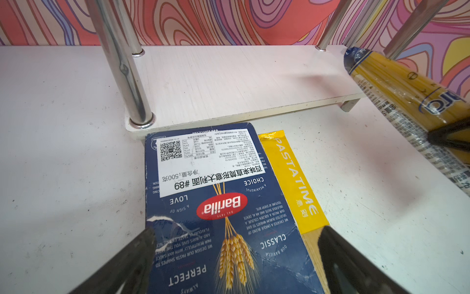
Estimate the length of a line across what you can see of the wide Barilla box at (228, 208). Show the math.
Actual size ≈ 14.0 cm
Edge pixels: (145, 210), (288, 208)
Size in the image = √((288 - 145)² + (210 - 208)²) = 143 px
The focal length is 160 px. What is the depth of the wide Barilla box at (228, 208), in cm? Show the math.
Depth = focal length × actual size / size in the image = 160 × 14.0 / 143 = 15.7 cm
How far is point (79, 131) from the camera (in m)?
0.26
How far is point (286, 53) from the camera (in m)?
0.41
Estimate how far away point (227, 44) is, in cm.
54.8
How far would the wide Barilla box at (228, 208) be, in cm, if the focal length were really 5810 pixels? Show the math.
Depth = focal length × actual size / size in the image = 5810 × 14.0 / 143 = 568.8 cm
